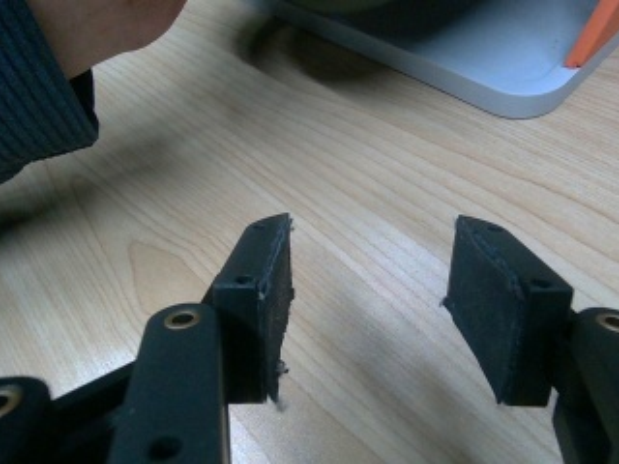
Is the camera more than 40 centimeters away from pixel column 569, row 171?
no
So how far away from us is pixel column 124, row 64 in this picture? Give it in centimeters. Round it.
26 centimeters
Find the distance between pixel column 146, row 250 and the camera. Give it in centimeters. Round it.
17 centimeters
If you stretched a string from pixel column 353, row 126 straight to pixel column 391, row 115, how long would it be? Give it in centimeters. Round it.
2 centimeters
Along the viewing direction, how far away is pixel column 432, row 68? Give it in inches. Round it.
8 inches
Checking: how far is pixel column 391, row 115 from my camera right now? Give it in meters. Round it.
0.20 meters
